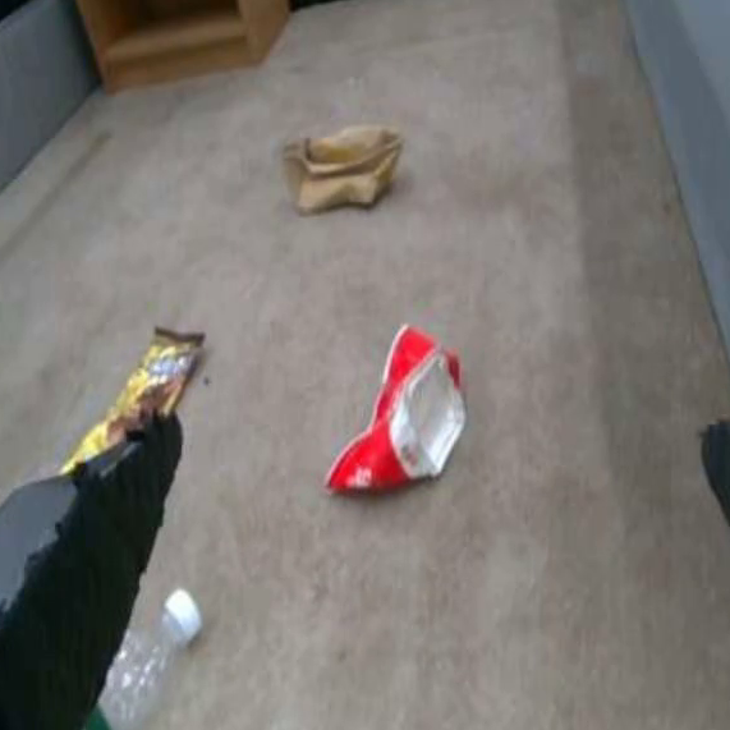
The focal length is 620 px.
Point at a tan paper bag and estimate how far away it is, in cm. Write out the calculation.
Location: (348, 168)
Edges: (287, 176), (398, 160)
Apparent size = sqrt((398 - 287)^2 + (176 - 160)^2) = 112 px
Actual size: about 17.3 cm
Distance from the camera = focal length * actual size / apparent size = 620 * 17.3 / 112 = 95.8 cm
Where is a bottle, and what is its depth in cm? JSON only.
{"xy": [131, 694], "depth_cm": 51.4}
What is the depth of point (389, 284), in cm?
80.7
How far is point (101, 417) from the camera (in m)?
0.746
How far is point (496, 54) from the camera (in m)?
1.222
